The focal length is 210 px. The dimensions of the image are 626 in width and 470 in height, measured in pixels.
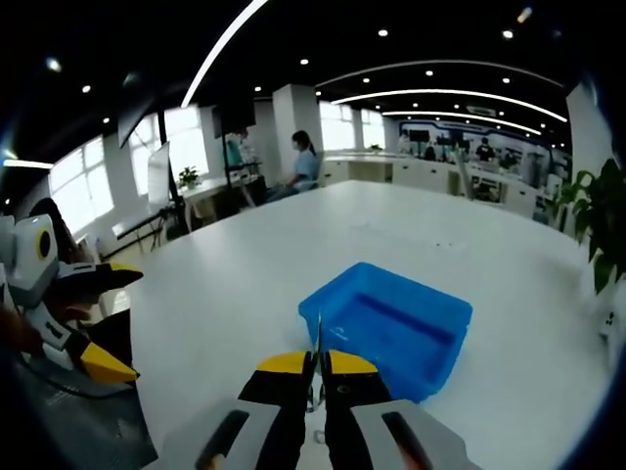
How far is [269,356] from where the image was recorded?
221mm

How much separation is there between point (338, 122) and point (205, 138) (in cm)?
333.5

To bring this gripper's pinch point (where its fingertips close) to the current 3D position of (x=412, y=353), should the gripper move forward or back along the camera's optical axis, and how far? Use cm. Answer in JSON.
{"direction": "forward", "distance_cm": 7.2}

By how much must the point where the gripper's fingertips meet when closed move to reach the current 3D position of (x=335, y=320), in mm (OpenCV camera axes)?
(22, 31, 133)

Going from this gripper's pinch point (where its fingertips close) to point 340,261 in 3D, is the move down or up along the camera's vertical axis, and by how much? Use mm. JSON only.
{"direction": "up", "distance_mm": 37}

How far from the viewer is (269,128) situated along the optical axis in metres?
3.841

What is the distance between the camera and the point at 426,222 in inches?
20.78

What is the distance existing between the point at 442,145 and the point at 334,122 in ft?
9.365

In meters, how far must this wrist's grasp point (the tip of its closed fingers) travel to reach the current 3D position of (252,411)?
0.079

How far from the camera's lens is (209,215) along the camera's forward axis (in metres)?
2.646

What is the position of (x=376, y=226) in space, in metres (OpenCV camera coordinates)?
(0.159, -0.060, 0.531)

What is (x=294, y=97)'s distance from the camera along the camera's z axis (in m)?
3.048

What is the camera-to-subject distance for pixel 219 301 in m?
0.318

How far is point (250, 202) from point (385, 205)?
6.174ft

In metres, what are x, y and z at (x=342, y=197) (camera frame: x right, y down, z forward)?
(0.110, -0.213, 0.823)

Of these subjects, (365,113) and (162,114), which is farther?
(365,113)

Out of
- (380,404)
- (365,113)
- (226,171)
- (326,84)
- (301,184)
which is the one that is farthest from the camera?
(365,113)

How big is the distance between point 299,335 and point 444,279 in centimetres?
25.9

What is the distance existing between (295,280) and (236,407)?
1.007 feet

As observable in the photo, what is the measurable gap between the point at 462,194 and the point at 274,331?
3.423 metres

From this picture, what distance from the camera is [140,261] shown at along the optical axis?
1.608 feet

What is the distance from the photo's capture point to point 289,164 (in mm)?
3836

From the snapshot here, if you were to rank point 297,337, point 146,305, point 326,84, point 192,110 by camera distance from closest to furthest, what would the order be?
1. point 297,337
2. point 146,305
3. point 192,110
4. point 326,84

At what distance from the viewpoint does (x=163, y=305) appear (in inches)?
12.18

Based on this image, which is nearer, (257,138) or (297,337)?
(297,337)

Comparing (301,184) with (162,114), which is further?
(301,184)

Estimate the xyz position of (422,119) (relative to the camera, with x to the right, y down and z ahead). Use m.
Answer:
(2.933, -3.579, 4.336)
